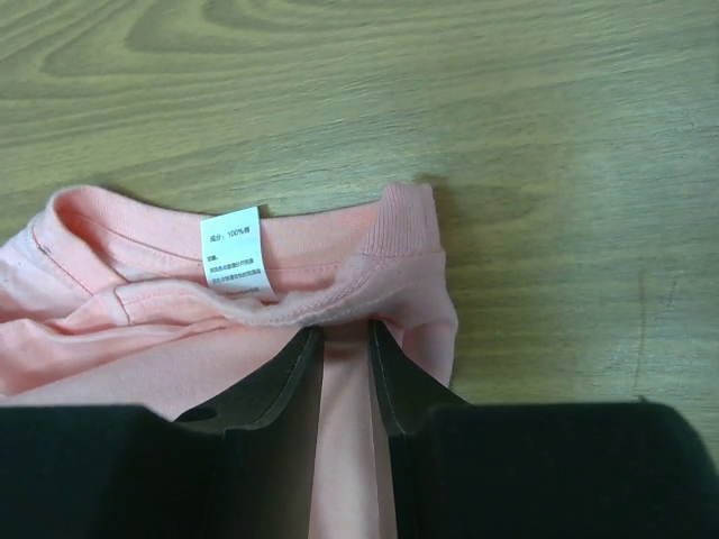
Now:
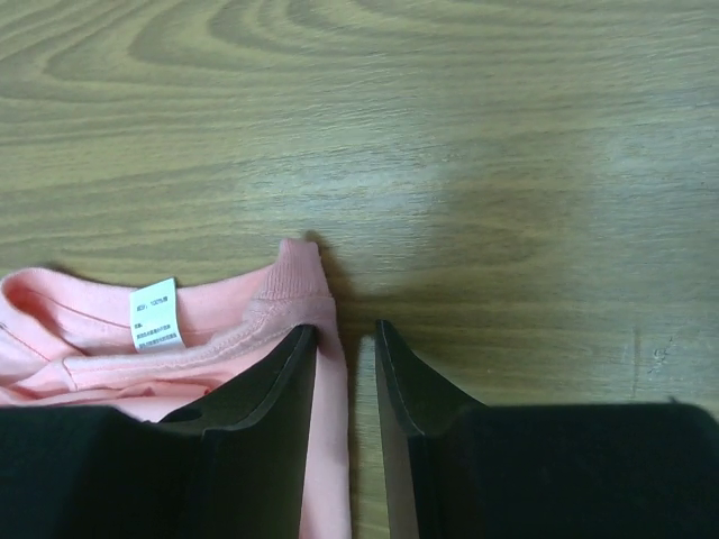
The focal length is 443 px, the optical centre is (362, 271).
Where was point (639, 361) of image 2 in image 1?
[645, 309]
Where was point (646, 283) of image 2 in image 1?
[646, 229]
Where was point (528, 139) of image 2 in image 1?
[520, 96]
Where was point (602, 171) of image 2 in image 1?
[595, 120]
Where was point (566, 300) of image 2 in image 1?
[569, 253]
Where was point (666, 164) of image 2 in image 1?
[657, 108]
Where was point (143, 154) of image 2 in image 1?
[141, 143]
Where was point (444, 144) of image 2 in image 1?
[438, 107]
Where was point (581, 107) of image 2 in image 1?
[570, 59]
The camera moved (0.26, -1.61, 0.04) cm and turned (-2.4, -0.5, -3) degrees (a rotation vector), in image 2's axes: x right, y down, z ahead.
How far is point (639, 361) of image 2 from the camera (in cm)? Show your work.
In image 1: (645, 309)
Lens distortion: small
Corrected for the turn = (645, 309) rotated by (2.4, 0.5, 3) degrees = (648, 305)
Disparity in y = 305 - 361 = -56 px
Pixels from centre = 305 - 271 = 34 px
Depth = (focal length × move down - pixels from centre × move ahead) / disparity = (443 × (-1.61) - 34 × 0.04) / (-56) = (-713.23 - 1.36) / (-56) = -714.59 / (-56) = 12.8 cm
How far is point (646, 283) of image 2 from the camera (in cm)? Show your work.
In image 1: (646, 229)
Lens distortion: small
Corrected for the turn = (646, 229) rotated by (2.4, 0.5, 3) degrees = (655, 225)
Disparity in y = 225 - 283 = -58 px
Pixels from centre = 225 - 271 = -46 px
Depth = (focal length × move down - pixels from centre × move ahead) / disparity = (443 × (-1.61) - (-46) × 0.04) / (-58) = (-713.23 - (-1.84)) / (-58) = -711.39 / (-58) = 12.3 cm
